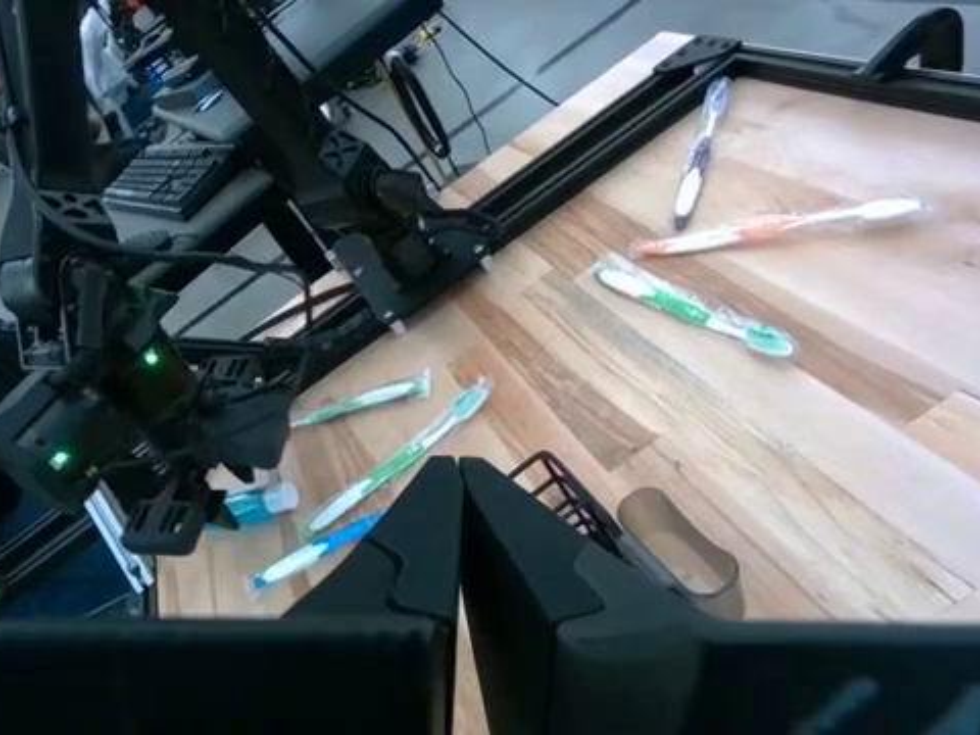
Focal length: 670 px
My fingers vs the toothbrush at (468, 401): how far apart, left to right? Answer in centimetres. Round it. right: 5cm
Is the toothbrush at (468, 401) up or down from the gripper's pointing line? down
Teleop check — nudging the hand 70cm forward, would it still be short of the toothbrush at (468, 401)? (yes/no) no
